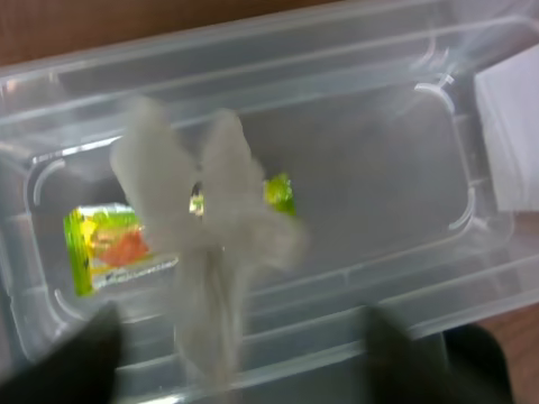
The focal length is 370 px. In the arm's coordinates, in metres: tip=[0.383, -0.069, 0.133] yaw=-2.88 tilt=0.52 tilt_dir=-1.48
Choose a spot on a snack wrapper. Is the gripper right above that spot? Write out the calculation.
Snack wrapper: at (108, 247)
Where the gripper would land: (218, 273)
Error right in the image ≈ -0.062 m
Error up in the image ≈ 0.018 m
Image right, in the arm's axes = (cos(yaw), sin(yaw)) = (cos(-2.88), sin(-2.88)) = (-0.966, -0.259)
Image up, in the arm's axes = (-sin(yaw), cos(yaw)) = (0.259, -0.966)
Move = error right * image right + error up * image up = -0.062 * (-0.966, -0.259) + 0.018 * (0.259, -0.966) = (0.065, -0.001) m
Goal = tip + move = (0.383, -0.069) + (0.065, -0.001) = (0.448, -0.070) m
Length of the move = sqrt(0.065^2 + (-0.001)^2) = 0.065 m
Lined up (within 0.02 m)? 0.065 >= 0.02, so no
